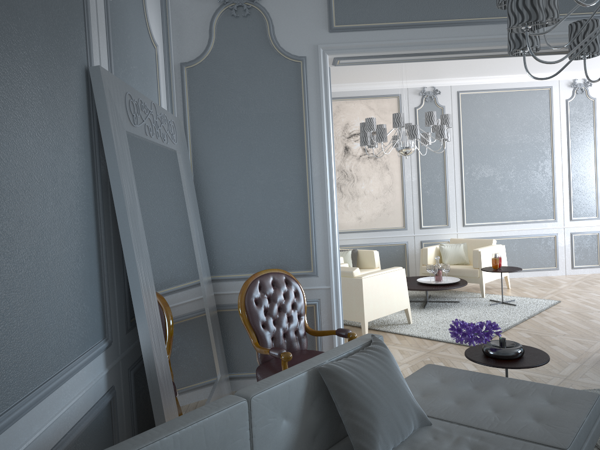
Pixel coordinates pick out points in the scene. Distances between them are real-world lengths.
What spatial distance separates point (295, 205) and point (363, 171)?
378 centimetres

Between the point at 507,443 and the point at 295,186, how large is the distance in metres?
2.03

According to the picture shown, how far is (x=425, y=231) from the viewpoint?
7095 millimetres

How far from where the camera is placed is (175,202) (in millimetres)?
2801

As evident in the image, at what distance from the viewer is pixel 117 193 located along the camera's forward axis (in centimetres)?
191

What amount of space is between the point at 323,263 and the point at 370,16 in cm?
165

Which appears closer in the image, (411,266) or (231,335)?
(231,335)

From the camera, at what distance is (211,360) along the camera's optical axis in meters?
3.01

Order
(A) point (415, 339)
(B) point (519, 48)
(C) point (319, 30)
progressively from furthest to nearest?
(A) point (415, 339)
(C) point (319, 30)
(B) point (519, 48)

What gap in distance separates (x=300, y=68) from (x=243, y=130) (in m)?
0.55

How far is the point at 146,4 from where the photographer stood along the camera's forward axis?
273 centimetres

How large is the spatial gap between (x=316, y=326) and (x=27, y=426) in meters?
2.24

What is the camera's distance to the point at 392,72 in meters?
6.45

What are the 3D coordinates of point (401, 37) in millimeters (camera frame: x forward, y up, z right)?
(3391, 1166, 660)

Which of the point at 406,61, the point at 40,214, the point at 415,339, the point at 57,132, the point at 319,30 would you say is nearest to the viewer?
the point at 40,214

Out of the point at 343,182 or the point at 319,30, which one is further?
the point at 343,182

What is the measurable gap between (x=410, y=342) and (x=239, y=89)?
2503 millimetres

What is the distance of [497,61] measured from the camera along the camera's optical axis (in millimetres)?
6135

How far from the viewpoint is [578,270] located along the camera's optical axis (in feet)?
23.4

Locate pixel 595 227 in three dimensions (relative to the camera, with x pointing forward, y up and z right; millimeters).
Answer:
(7115, -160, 4048)

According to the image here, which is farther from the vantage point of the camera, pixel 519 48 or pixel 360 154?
pixel 360 154

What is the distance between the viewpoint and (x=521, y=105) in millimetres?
7046

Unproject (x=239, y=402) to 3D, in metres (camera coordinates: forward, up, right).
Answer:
(1.54, -0.55, -0.18)
